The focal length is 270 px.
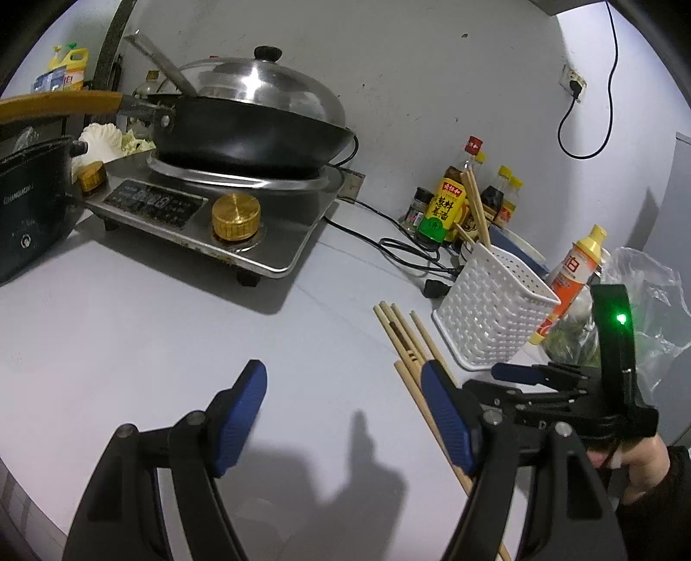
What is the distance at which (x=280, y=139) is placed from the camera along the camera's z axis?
0.775 ft

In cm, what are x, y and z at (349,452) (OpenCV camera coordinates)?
(0.5, 11.1, 16.4)

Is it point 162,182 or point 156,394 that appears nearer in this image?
point 156,394

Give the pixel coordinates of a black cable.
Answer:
(388,241)

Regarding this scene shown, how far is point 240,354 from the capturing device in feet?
0.651

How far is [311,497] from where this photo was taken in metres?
0.129

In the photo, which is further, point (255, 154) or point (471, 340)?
point (471, 340)

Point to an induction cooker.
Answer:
(207, 225)

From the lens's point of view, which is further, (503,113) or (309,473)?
(503,113)

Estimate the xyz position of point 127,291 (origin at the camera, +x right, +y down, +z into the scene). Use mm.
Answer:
(-208, -2, 195)

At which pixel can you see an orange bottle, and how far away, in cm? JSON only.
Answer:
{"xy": [569, 281], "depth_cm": 30.9}

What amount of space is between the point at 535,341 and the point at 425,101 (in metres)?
0.560

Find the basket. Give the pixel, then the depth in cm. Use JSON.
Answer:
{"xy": [492, 311], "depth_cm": 24.1}

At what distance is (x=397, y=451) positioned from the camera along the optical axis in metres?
0.173

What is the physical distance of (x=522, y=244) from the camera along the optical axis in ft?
1.340

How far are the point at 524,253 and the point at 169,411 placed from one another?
534 mm

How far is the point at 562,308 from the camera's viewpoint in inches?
12.97

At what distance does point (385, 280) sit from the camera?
1.218ft

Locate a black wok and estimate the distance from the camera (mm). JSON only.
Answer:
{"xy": [250, 138], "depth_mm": 222}

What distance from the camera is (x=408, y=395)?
0.726ft

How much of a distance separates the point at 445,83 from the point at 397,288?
51.5 centimetres

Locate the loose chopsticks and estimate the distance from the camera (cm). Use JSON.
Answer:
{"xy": [406, 340], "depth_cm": 27.6}

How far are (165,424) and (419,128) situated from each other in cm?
67.7
